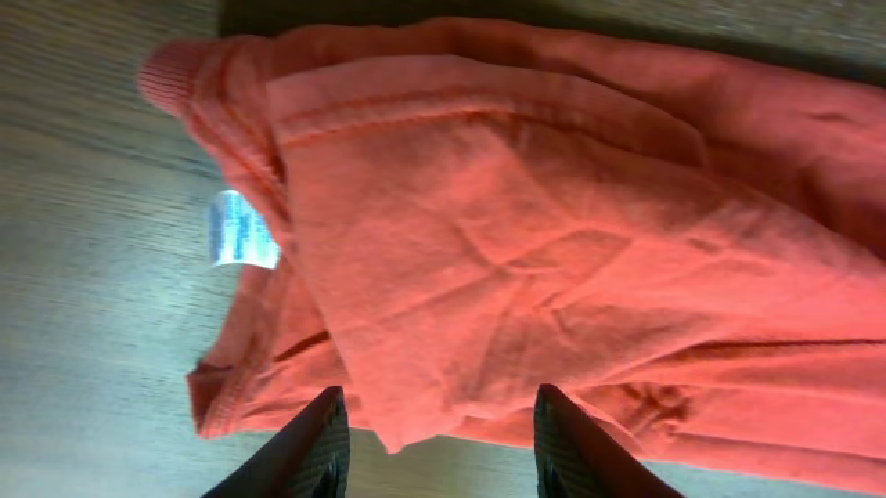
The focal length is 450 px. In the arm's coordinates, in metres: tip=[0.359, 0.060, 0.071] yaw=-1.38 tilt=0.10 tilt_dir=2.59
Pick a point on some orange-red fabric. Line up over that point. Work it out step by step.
Orange-red fabric: at (573, 208)
Spot straight below the gripper: (451, 291)
Error right in the image ~ 0.031 m
Error up in the image ~ 0.030 m
Image right, in the arm's axes = (cos(yaw), sin(yaw)) = (cos(-1.38), sin(-1.38)) = (0.190, -0.982)
Image up, in the arm's axes = (-sin(yaw), cos(yaw)) = (0.982, 0.190)
Move = error right * image right + error up * image up = 0.031 * (0.190, -0.982) + 0.030 * (0.982, 0.190) = (0.035, -0.025) m
Target = tip + move = (0.359, 0.060) + (0.035, -0.025) = (0.394, 0.035) m
Length of the move = sqrt(0.035**2 + (-0.025)**2) = 0.043 m
Lined up already (within 0.02 m)? 0.043 >= 0.02, so no
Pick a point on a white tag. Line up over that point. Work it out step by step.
White tag: at (241, 242)
Spot straight below the gripper: (451, 291)
Error right in the image ~ -0.076 m
Error up in the image ~ -0.001 m
Image right, in the arm's axes = (cos(yaw), sin(yaw)) = (cos(-1.38), sin(-1.38)) = (0.190, -0.982)
Image up, in the arm's axes = (-sin(yaw), cos(yaw)) = (0.982, 0.190)
Move = error right * image right + error up * image up = -0.076 * (0.190, -0.982) + (-0.001) * (0.982, 0.190) = (-0.015, 0.074) m
Target = tip + move = (0.359, 0.060) + (-0.015, 0.074) = (0.344, 0.134) m
Length of the move = sqrt((-0.015)**2 + 0.074**2) = 0.076 m
Lined up already (within 0.02 m)? 0.076 >= 0.02, so no
